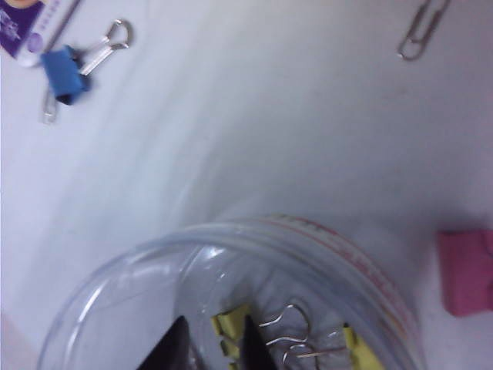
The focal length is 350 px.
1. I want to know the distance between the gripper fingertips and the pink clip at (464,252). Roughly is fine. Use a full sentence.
The Euclidean distance from the gripper fingertips to the pink clip at (464,252) is 79 mm.
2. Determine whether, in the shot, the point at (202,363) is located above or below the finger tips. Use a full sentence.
In the shot, the point at (202,363) is below the finger tips.
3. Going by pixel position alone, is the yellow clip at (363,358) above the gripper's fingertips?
No.
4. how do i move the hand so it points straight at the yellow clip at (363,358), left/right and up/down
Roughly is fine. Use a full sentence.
In the wrist camera view, aligning the jaws with the yellow clip at (363,358) takes a move of 48 mm to the right and 34 mm down.
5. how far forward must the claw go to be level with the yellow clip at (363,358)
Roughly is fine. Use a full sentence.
The remaining forward travel before the fingers are even with the yellow clip at (363,358) is 11 mm.
